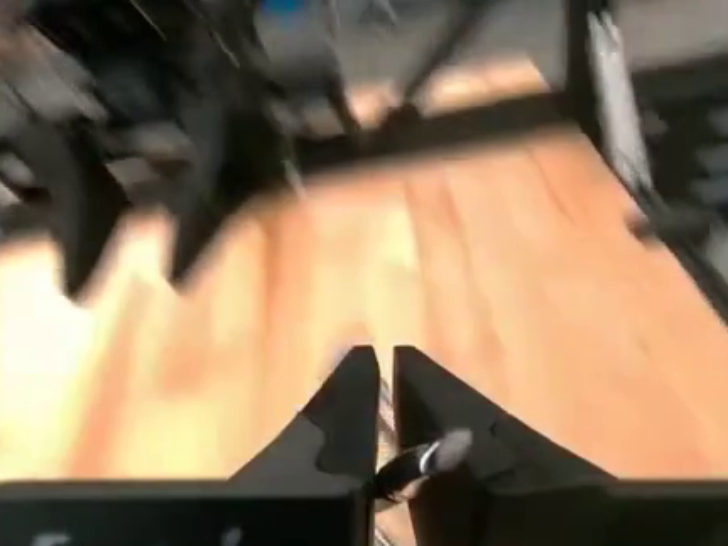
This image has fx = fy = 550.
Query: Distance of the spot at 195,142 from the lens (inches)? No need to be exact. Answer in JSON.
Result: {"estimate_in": 9}
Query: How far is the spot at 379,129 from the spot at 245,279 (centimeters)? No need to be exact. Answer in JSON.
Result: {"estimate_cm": 25}
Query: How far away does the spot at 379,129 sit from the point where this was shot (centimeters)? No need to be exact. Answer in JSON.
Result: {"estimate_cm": 63}
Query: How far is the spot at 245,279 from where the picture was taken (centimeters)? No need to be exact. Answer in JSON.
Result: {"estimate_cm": 51}
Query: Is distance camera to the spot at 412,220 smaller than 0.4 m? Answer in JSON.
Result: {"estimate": false}
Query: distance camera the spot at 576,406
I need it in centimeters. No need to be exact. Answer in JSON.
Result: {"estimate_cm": 35}
